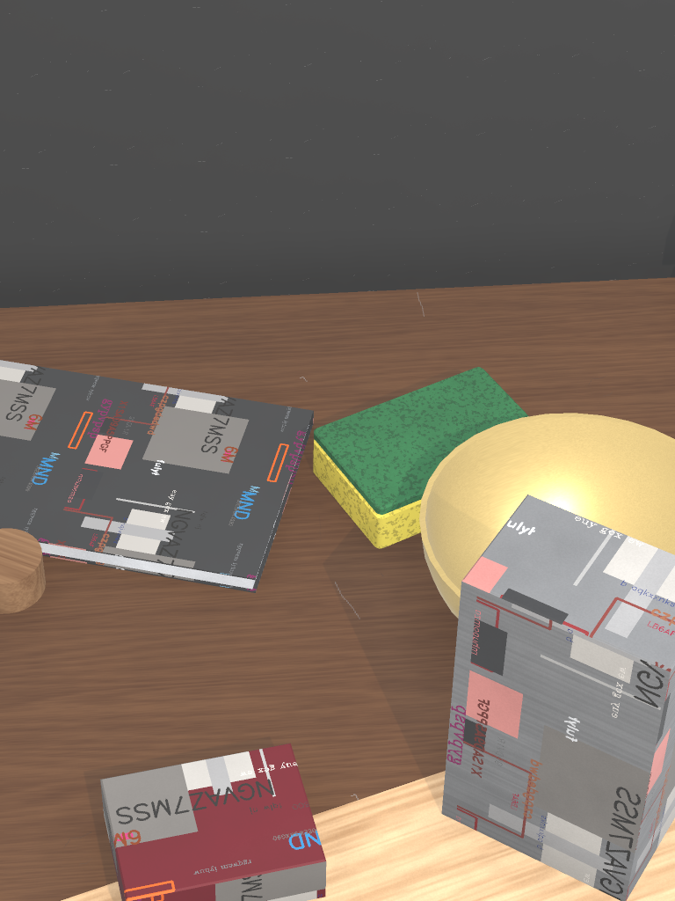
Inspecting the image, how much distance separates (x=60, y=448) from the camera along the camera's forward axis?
1118 millimetres

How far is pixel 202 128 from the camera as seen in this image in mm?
1178

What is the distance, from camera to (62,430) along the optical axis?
1.128 meters

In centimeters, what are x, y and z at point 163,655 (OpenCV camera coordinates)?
(-8.8, 10.3, 102.3)

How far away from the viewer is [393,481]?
42.20 inches

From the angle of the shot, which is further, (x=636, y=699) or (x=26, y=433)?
(x=26, y=433)

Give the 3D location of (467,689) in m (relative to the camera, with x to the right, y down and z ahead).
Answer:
(0.057, 0.104, 0.886)

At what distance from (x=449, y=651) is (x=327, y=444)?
0.137 meters

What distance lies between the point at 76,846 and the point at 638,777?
0.264 m

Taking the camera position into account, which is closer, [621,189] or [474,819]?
[474,819]

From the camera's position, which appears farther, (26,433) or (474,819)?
(26,433)

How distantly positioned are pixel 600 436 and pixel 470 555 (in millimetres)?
94

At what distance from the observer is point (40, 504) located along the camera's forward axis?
1085 mm

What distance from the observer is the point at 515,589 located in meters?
0.840

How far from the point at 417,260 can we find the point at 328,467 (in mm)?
212

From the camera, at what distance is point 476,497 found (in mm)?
1062

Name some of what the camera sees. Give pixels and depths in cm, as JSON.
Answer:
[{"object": "box", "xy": [215, 831], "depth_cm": 90.9}]

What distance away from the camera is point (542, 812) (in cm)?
91.0
